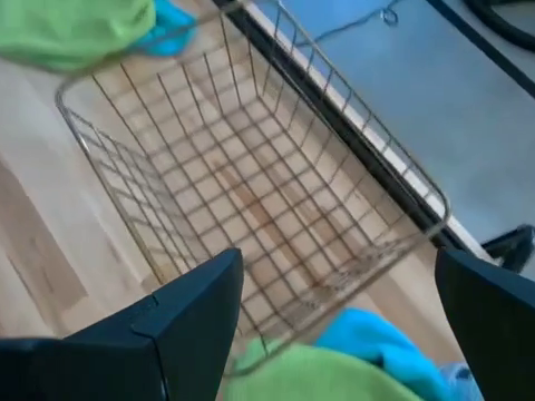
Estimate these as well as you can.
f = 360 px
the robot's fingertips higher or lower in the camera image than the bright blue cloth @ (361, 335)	higher
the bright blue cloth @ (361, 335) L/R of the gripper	right
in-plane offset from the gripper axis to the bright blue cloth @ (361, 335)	0.038 meters to the right, 0.189 meters down
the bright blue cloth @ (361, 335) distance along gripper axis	0.185 meters
